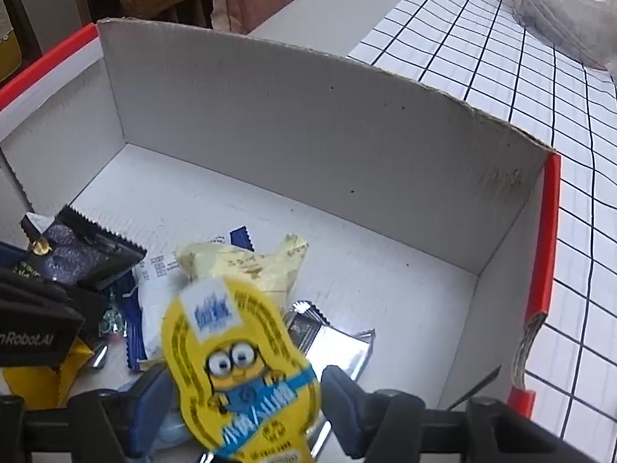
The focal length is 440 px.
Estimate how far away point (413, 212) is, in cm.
23.7
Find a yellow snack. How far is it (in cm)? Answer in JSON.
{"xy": [248, 390], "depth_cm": 13.8}
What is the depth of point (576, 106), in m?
0.358
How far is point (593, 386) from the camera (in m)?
0.202
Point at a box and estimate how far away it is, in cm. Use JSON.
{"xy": [421, 201], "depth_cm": 22.8}
